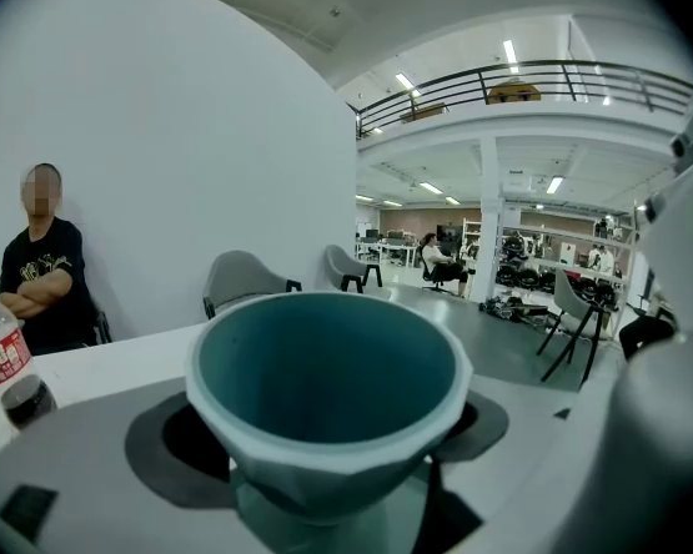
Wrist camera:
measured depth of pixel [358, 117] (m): 3.46
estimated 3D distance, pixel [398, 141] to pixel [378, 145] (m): 0.43
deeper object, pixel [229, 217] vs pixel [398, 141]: pixel [398, 141]
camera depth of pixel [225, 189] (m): 0.85
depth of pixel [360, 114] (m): 3.44
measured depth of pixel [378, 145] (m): 3.17
